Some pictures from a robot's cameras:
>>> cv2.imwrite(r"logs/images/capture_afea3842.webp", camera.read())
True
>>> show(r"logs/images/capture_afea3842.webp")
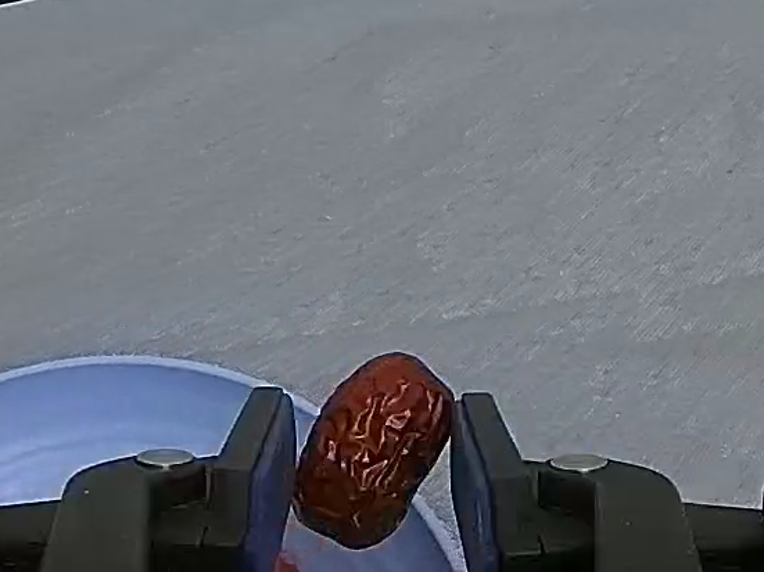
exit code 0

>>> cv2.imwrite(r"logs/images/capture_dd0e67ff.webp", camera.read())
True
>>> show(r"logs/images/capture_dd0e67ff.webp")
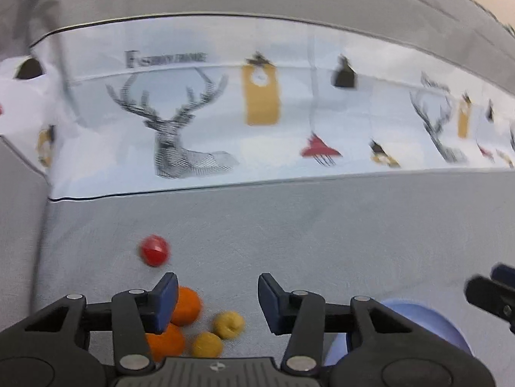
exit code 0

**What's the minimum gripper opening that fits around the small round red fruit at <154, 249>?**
That'd be about 0.033 m.

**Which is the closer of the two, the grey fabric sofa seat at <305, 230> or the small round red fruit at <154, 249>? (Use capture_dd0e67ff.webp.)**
The small round red fruit is closest.

